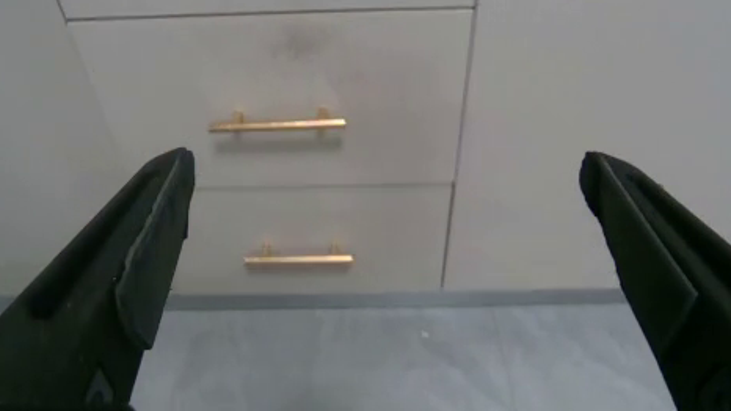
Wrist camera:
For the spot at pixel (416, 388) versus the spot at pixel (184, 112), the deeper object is the spot at pixel (416, 388).
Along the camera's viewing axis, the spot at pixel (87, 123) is 57.4 cm out.
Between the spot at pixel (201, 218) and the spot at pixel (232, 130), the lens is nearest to the spot at pixel (232, 130).
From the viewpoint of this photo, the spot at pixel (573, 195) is 67.3 cm away.
